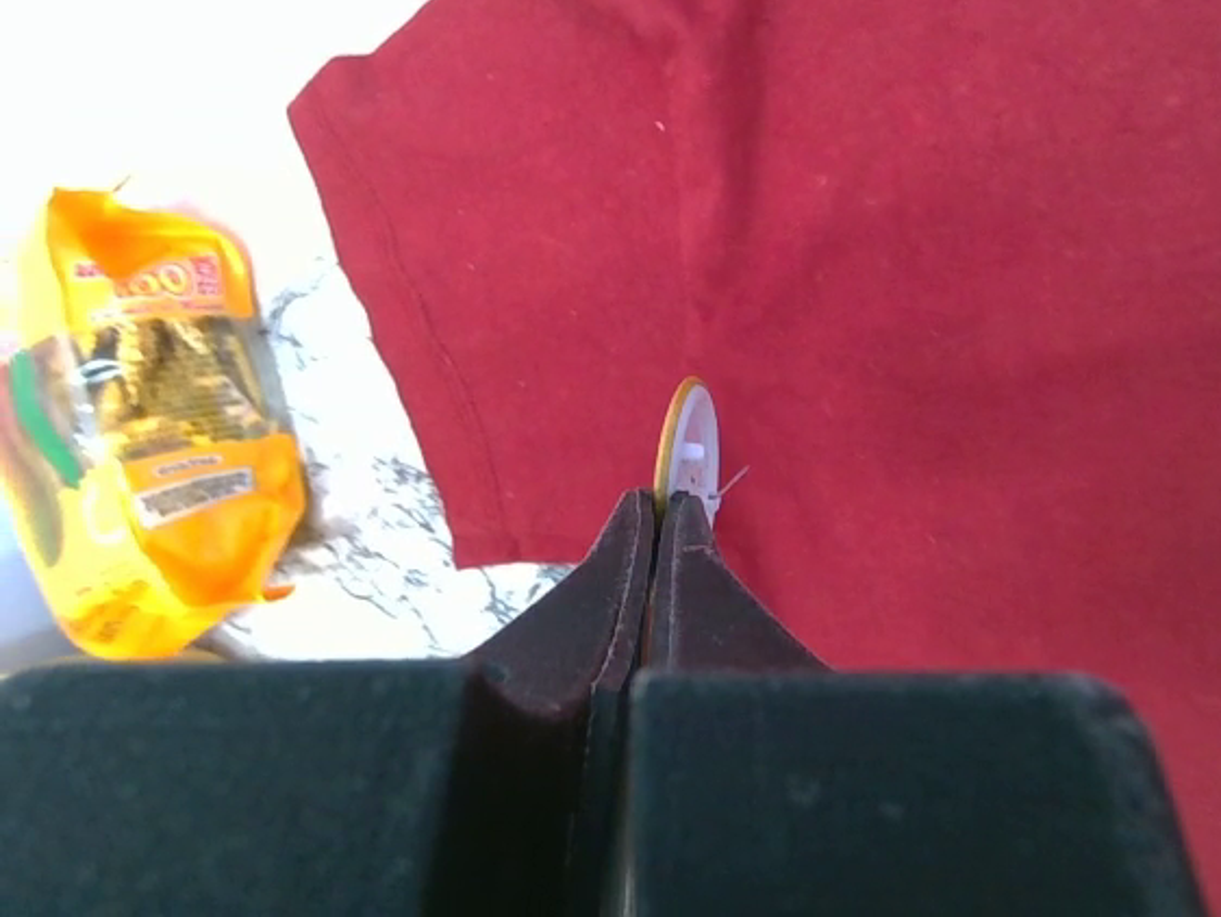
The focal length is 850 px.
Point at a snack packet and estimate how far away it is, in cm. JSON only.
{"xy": [150, 444], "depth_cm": 30.3}
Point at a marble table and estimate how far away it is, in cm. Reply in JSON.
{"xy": [220, 5], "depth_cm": 33.3}
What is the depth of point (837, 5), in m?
0.210
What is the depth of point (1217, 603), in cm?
19.1
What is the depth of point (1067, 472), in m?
0.203
